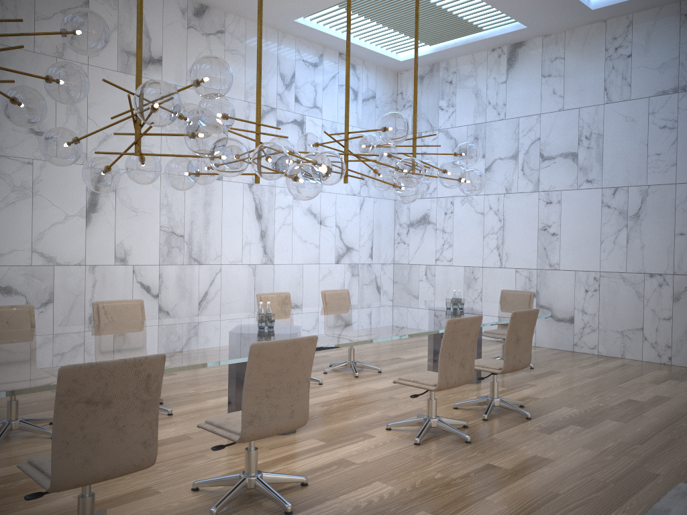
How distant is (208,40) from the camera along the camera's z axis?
8.61 meters

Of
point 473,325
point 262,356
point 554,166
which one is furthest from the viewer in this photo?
point 554,166

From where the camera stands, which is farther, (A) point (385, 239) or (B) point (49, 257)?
(A) point (385, 239)

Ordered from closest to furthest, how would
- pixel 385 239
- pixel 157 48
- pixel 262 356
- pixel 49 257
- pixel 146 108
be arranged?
pixel 262 356 → pixel 146 108 → pixel 49 257 → pixel 157 48 → pixel 385 239

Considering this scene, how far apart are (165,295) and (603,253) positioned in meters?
6.39

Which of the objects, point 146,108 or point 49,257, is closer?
point 146,108

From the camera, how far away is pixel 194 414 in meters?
5.34

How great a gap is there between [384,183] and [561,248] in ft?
14.6

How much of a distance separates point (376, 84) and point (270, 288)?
14.8 ft

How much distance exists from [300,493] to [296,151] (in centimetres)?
294

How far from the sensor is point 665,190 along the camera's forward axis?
8270mm

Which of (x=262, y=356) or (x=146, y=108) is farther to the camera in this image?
(x=146, y=108)

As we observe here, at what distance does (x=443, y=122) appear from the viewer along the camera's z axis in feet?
35.7

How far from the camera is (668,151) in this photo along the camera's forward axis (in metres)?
8.24

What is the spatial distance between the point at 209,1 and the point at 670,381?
7855mm

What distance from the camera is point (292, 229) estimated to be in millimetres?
9837

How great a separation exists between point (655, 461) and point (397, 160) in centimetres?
813

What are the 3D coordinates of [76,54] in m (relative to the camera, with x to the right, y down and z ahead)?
(-3.28, -2.49, 7.29)

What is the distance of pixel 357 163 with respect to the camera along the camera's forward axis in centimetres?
1092

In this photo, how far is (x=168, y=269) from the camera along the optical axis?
825 cm

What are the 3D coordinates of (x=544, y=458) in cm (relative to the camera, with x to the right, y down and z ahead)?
(148, 148, 438)

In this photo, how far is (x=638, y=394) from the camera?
21.1 feet

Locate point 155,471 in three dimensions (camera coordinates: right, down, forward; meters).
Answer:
(-1.26, 1.43, 3.97)
